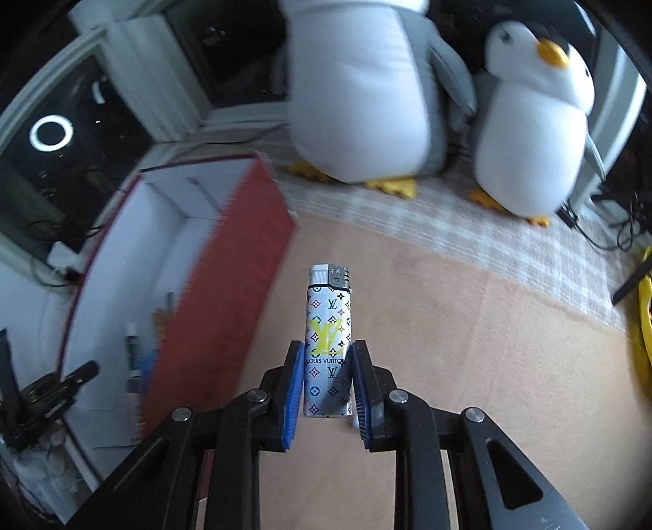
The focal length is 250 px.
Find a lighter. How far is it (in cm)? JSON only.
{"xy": [327, 391], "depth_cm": 10.7}
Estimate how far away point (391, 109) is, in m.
0.169
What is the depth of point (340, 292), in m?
0.123
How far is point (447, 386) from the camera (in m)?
0.172
